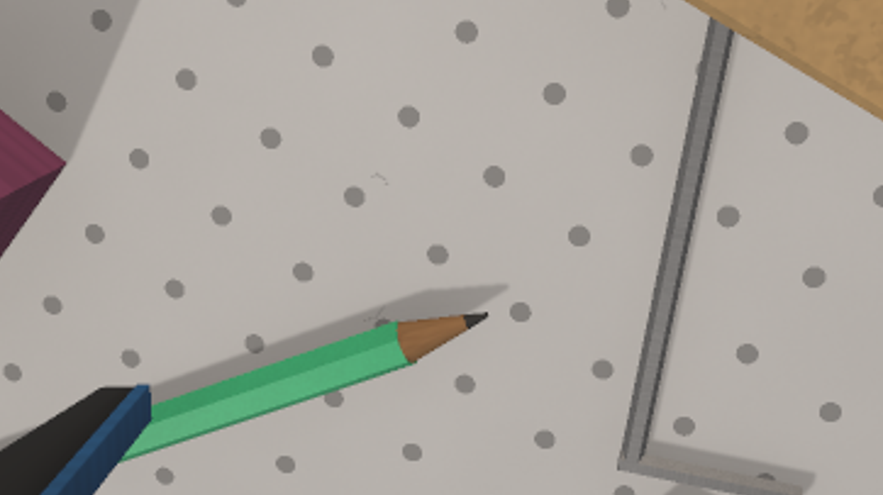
1. What's the forward offset of the hex key from the fingertips along the tool axis, in inches? Just the number.
1.9
2. Is the pencil rightward of where the gripper currently is?
no
3. By how much should the gripper move forward to bring its tips level with the pencil, in inches? Just the number.
2.1
4. How far should the hand move laterally to line up with the hex key, in inches? Just the number. Use signs: + is right.
+0.6
